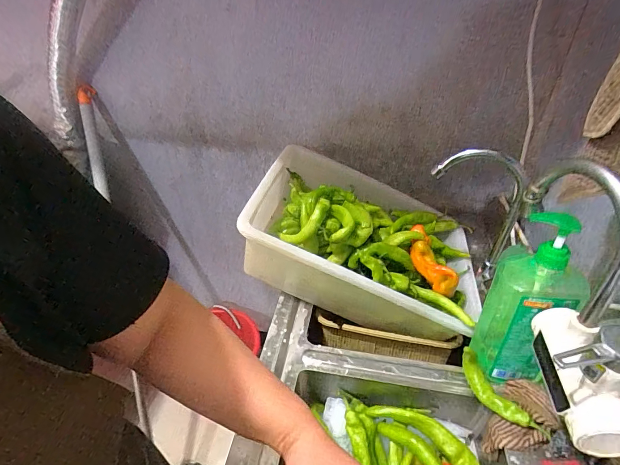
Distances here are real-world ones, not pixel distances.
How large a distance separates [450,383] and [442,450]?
0.327ft

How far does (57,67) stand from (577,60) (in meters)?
1.15

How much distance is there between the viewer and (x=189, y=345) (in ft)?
1.14

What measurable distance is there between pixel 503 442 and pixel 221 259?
0.99m

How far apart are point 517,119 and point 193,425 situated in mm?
1274

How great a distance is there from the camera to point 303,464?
0.30 metres

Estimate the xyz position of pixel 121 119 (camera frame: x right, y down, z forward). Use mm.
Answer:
(-562, -337, 1056)

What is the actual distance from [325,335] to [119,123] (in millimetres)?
878

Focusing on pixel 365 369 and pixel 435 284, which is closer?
pixel 365 369

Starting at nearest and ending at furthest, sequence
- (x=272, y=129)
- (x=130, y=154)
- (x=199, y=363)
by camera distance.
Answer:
(x=199, y=363), (x=272, y=129), (x=130, y=154)

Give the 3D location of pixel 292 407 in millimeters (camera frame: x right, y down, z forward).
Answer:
(-17, 174, 351)

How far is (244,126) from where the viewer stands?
3.286 feet

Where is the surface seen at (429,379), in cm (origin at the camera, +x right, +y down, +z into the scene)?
(19.3, 23.8, 57.3)

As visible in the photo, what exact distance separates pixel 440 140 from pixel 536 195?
440mm

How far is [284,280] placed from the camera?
674 millimetres

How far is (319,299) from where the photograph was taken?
68.5 cm

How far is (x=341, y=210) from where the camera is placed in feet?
2.27

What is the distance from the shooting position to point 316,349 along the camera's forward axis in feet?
2.04

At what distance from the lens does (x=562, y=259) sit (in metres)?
0.45

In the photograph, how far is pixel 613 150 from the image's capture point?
0.37 metres

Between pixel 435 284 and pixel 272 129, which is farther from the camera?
pixel 272 129

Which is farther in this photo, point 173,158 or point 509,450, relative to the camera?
point 173,158

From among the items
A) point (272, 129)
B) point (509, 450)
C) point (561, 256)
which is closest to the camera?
point (561, 256)
